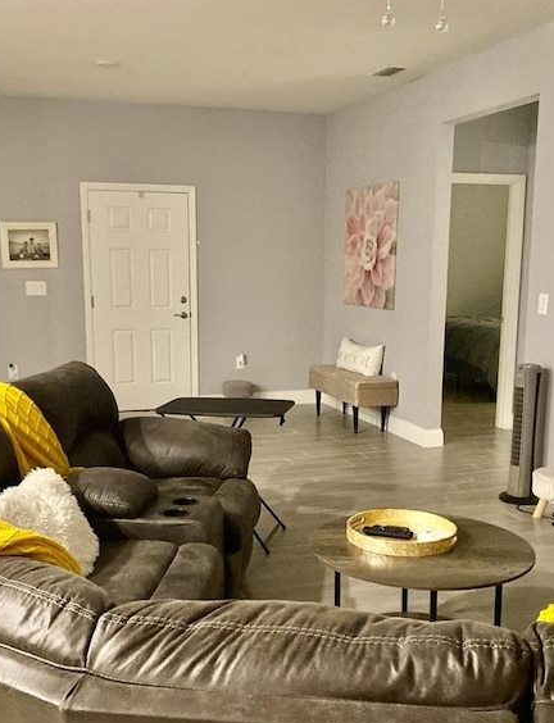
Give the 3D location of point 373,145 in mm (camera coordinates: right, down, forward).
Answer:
(826, -1839, 6900)

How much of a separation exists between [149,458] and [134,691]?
2.66m

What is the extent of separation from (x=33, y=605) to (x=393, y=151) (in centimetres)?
588

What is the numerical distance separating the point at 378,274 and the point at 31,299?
10.0 feet

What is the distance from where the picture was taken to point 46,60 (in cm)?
556

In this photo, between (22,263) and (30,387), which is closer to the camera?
(30,387)

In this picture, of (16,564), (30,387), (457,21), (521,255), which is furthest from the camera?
(521,255)

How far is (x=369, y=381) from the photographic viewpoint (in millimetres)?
6563

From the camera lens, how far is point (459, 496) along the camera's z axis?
486 cm

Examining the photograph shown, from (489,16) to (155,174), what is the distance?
3601 millimetres

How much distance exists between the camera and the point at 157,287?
7.38 meters

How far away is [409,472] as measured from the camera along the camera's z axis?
5.40 metres

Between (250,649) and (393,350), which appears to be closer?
(250,649)

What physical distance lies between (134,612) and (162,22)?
4.11 m

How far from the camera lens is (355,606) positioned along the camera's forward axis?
3.24 metres

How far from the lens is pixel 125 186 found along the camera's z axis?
7.20 metres

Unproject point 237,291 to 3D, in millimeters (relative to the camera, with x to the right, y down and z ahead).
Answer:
(-375, -663, 7634)

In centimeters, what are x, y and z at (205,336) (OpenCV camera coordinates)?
(-68, -23, 759)

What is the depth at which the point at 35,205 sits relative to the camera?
700 cm

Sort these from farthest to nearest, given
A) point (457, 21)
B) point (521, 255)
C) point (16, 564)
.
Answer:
point (521, 255) → point (457, 21) → point (16, 564)

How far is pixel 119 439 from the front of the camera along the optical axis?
383 cm

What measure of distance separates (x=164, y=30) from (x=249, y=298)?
127 inches

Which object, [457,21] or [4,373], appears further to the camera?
[4,373]
